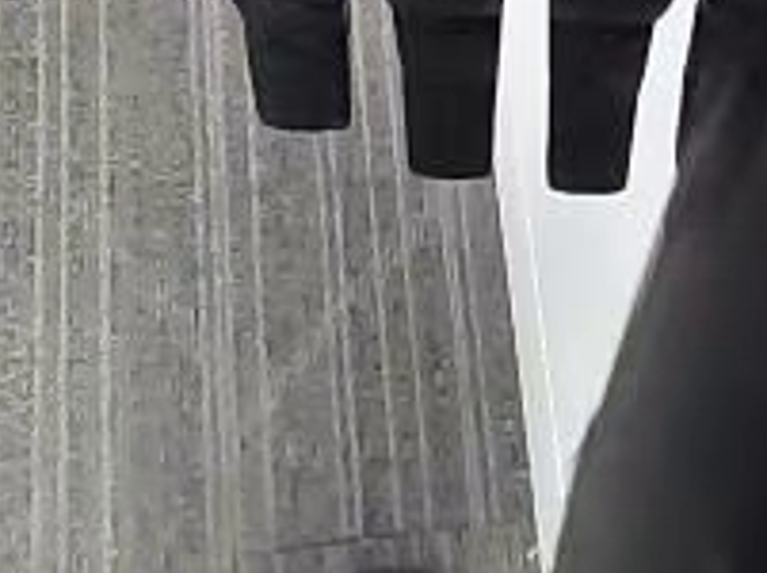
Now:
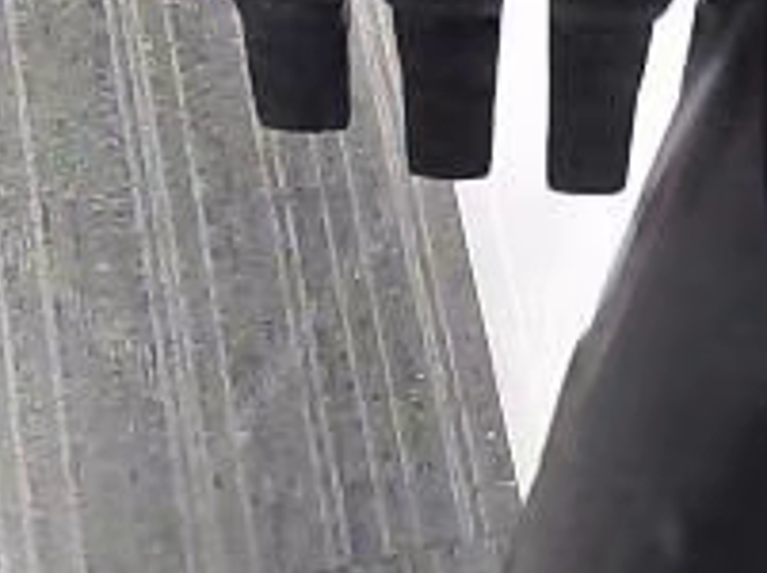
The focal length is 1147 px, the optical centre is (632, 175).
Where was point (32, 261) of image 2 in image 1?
[95, 223]
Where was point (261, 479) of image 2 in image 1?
[284, 445]
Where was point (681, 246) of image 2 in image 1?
on the gripper
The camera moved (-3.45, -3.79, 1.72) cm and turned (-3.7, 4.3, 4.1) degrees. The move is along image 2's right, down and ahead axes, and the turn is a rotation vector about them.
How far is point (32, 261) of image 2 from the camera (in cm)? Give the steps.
In image 1: (95, 223)
Lens distortion: small
Corrected for the turn = (95, 223) rotated by (3.7, -4.3, -4.1) degrees = (-10, 192)
Disparity in y = 192 - 261 = -69 px
Pixels from centre = 192 - 175 = 17 px
Depth = (focal length * move down - pixels from centre * move ahead) / disparity = (1147 * (-3.79) - 17 * 1.72) / (-69) = (-4347.13 - 29.24) / (-69) = -4376.37 / (-69) = 63.4 cm
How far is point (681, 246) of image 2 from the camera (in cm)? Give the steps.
In image 1: it moves with the camera, so can't triangulate
Depth by eye: about 6.6 cm
